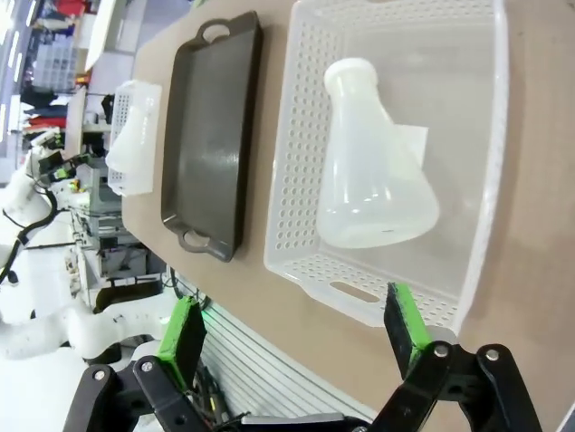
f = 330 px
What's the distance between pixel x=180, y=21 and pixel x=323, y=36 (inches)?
Approx. 20.8 in.
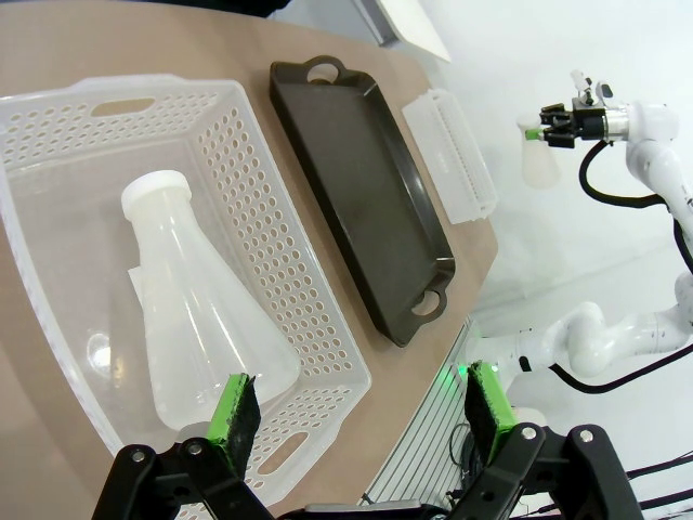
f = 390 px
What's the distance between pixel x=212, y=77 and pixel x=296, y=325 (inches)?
Approx. 10.9 in.
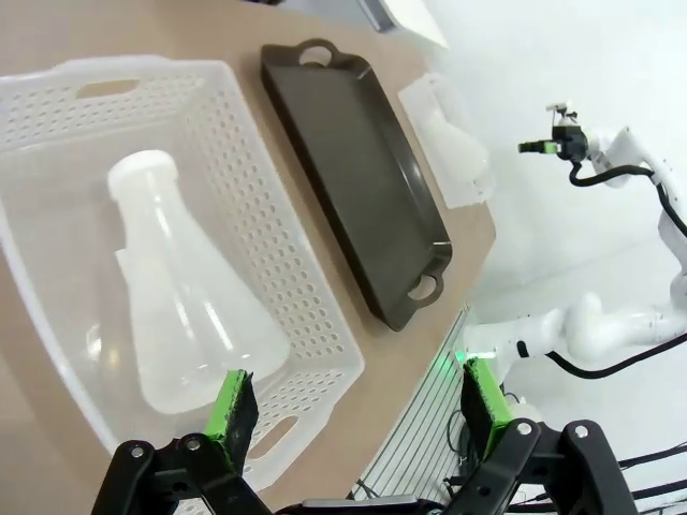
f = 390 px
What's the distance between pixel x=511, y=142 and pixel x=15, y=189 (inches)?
Approx. 68.8 in.
